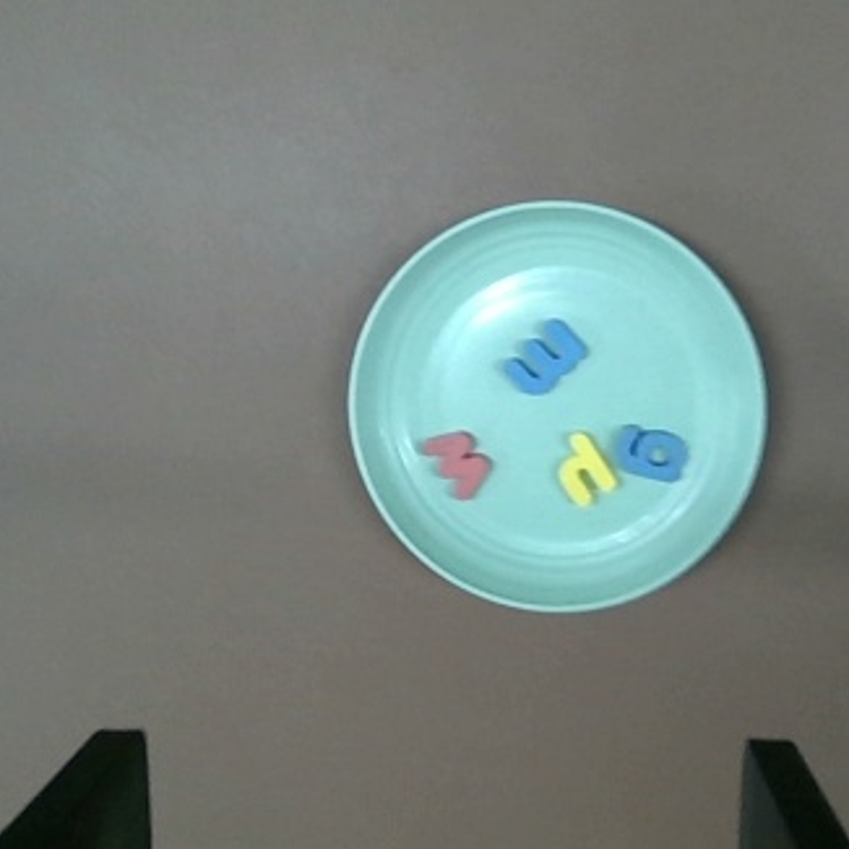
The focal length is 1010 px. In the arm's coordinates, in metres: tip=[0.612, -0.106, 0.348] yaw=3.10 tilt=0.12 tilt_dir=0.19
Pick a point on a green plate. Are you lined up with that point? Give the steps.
Green plate: pixel (673, 363)
Where the gripper would land: (572, 451)
Offset right in the image ≈ 0.050 m
Offset up in the image ≈ 0.043 m
Image right, in the arm's axes = (cos(yaw), sin(yaw)) = (cos(3.10), sin(3.10)) = (-0.999, 0.042)
Image up, in the arm's axes = (-sin(yaw), cos(yaw)) = (-0.042, -0.999)
Move = offset right × image right + offset up × image up = 0.050 × (-0.999, 0.042) + 0.043 × (-0.042, -0.999) = (-0.052, -0.041) m
New position = tip + move = (0.612, -0.106) + (-0.052, -0.041) = (0.560, -0.147) m
Distance to move = √((-0.052)² + (-0.041)²) = 0.066 m
Lined up (within 0.02 m)? 0.066 ≥ 0.02, so no
